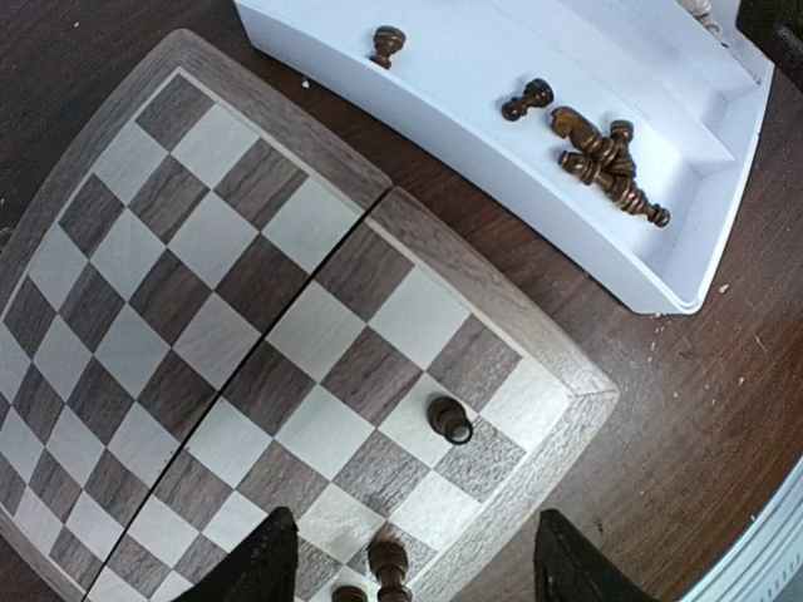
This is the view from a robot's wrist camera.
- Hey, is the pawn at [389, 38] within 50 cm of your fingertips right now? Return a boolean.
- true
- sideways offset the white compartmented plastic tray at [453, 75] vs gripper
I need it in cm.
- Maybe 1.8 cm to the right.
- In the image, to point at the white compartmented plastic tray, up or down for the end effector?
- It has to go up to point at the white compartmented plastic tray.
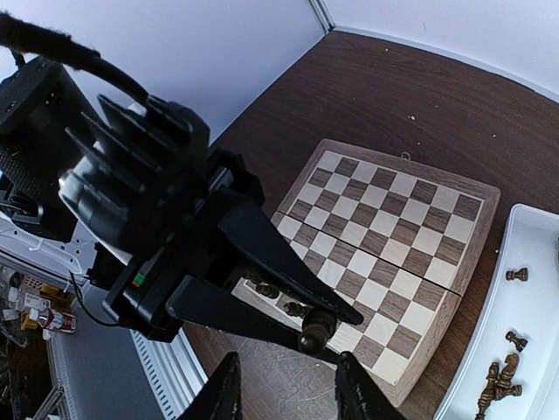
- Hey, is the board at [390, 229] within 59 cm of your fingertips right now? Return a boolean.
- true
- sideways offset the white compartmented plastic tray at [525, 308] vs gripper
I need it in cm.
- Maybe 27.4 cm to the right.
